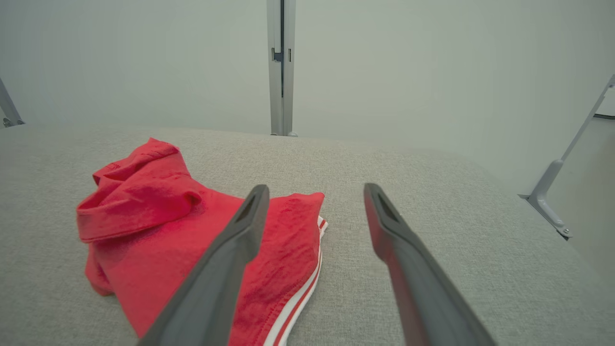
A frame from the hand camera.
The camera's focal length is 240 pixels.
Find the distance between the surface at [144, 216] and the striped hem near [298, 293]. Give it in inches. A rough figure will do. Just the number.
5

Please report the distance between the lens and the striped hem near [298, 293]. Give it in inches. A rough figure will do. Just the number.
7

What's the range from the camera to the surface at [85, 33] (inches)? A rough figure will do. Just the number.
27

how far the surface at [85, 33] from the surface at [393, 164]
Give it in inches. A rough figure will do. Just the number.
38

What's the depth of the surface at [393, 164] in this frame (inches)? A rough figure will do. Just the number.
16

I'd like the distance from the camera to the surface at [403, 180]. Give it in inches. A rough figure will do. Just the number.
14

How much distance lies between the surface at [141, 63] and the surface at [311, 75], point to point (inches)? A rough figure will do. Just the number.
21

